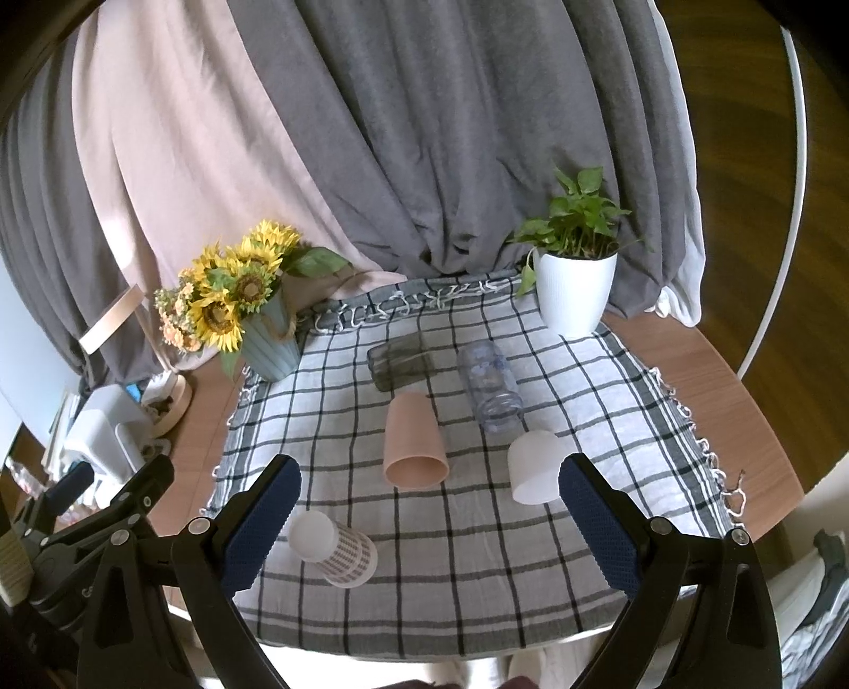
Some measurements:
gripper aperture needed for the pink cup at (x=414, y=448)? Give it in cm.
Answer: 6.6 cm wide.
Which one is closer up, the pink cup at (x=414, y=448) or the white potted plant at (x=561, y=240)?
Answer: The pink cup is in front.
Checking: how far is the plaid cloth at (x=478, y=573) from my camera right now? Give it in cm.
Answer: It's roughly 28.8 cm from the lens.
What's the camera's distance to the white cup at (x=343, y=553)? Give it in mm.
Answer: Somewhere near 264 mm.
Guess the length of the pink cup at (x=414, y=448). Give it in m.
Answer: Approximately 0.122 m.
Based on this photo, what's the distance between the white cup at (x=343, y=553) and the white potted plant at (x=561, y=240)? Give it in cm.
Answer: Estimated: 49.5 cm.
